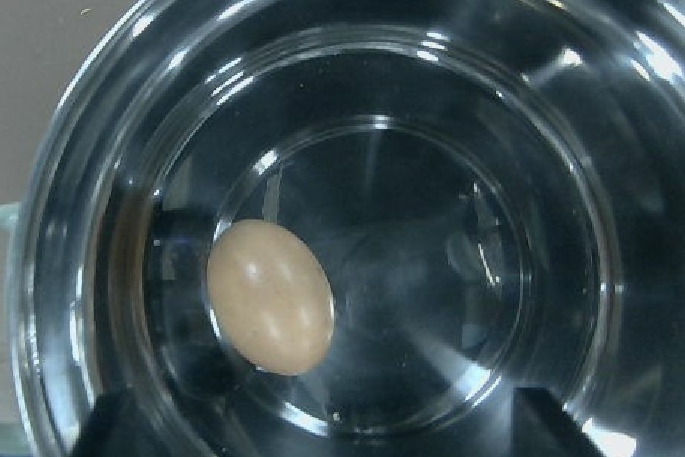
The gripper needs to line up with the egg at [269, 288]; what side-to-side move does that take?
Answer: 11 millimetres to the left.
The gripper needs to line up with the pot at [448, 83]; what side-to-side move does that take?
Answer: 58 millimetres to the right.
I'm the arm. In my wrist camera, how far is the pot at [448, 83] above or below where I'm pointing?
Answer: 78 millimetres up.
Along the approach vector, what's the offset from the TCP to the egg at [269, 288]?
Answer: Roughly 99 millimetres.
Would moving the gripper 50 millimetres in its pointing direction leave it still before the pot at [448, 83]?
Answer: Yes.
